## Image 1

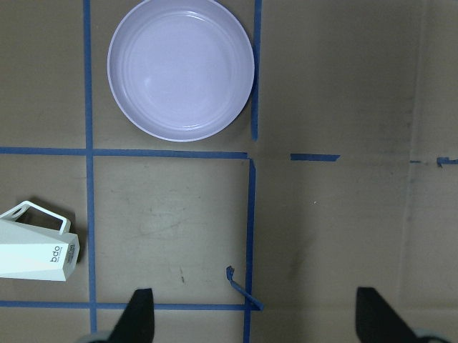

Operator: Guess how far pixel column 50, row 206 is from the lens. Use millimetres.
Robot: 476mm
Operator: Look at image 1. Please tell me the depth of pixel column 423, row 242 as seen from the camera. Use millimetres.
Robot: 497mm
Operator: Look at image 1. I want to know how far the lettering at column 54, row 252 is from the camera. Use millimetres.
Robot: 425mm
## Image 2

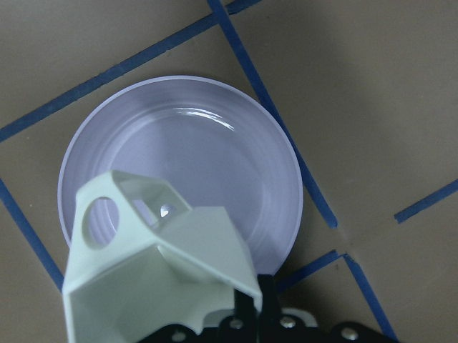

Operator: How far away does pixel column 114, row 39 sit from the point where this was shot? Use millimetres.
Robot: 269mm
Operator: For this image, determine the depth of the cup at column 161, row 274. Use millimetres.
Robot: 189mm
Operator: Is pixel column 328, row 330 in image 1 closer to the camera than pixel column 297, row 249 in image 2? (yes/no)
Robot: no
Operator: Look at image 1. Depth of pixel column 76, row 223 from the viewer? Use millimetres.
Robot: 480mm
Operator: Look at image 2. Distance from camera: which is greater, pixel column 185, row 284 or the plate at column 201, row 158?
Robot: the plate at column 201, row 158
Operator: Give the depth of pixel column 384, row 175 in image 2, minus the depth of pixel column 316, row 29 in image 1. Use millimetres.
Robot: -159mm
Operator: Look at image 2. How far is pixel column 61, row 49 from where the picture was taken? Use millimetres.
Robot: 268mm
